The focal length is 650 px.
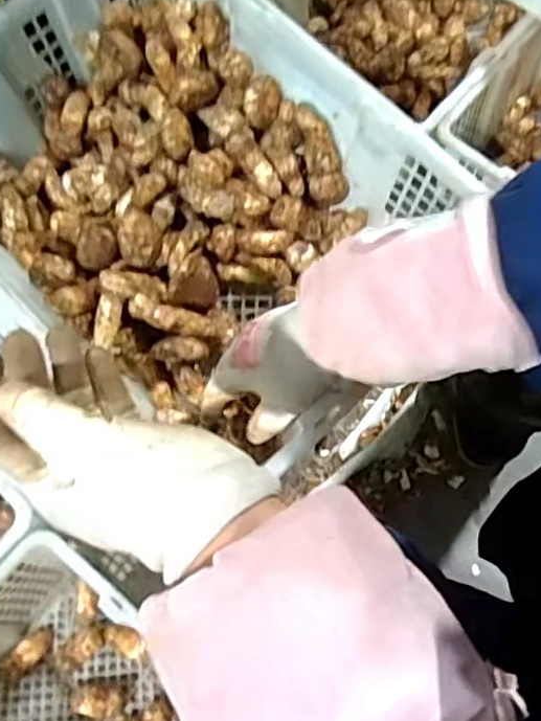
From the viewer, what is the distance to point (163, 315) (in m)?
0.583

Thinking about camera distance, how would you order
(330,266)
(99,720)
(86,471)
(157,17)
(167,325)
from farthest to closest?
(99,720)
(157,17)
(167,325)
(330,266)
(86,471)

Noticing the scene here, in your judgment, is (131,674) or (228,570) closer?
(228,570)

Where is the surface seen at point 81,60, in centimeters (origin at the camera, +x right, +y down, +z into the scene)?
(-19.4, -30.8, 65.9)

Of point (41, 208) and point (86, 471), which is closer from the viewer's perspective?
point (86, 471)

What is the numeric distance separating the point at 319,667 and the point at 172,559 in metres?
0.079

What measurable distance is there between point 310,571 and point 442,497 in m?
0.633

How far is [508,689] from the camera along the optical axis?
0.266 m

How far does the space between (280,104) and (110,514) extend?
48.2 cm

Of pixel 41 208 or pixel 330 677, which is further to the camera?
pixel 41 208

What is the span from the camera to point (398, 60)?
992 mm

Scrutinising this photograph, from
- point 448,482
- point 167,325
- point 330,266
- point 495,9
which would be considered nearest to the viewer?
point 330,266

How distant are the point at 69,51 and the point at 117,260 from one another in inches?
9.33

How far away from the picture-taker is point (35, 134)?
0.693 m

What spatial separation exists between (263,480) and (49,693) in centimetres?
65.0

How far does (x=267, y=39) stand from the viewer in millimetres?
603

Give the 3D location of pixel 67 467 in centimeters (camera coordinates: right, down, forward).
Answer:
(-8.9, 4.7, 28.7)

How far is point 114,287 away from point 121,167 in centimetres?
15.0

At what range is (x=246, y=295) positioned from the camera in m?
0.675

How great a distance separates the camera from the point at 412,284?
0.375m

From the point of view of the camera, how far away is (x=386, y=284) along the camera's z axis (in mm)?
383

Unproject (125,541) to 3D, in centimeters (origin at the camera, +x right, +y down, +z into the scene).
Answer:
(-6.4, 8.0, 29.0)

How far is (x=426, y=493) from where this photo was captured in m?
0.844
